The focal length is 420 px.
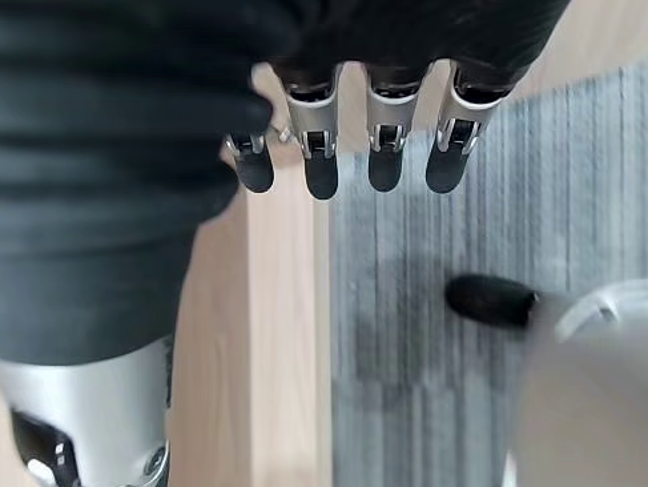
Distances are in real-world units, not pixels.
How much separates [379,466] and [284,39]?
2.248ft

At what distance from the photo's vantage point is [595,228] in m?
0.570

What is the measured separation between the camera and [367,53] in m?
0.095

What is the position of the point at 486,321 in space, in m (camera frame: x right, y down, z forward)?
(0.225, 0.109, 0.591)

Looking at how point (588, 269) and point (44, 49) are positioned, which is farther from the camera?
point (588, 269)

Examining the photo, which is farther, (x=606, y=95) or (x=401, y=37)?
(x=606, y=95)

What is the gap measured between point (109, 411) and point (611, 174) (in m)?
0.659

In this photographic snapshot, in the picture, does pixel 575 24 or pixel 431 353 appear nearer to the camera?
pixel 575 24

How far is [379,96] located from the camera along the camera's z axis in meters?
0.145

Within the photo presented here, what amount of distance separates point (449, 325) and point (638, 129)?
340 mm

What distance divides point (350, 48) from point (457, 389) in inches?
23.70

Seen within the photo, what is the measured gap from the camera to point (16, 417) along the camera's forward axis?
5.3cm

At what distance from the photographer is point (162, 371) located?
0.064 metres

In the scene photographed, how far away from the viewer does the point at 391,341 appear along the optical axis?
2.124 ft

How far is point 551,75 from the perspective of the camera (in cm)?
53.9

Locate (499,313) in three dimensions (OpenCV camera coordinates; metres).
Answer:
(0.237, 0.095, 0.578)

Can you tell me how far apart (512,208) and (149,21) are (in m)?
0.628

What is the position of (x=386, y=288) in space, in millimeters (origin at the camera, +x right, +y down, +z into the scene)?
(98, 70, 659)

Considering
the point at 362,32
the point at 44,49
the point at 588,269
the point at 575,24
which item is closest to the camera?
the point at 44,49

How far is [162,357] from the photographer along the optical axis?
0.207 feet

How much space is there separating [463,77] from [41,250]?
0.119m

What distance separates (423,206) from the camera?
0.653 m

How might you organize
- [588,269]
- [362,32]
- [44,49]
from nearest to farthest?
1. [44,49]
2. [362,32]
3. [588,269]
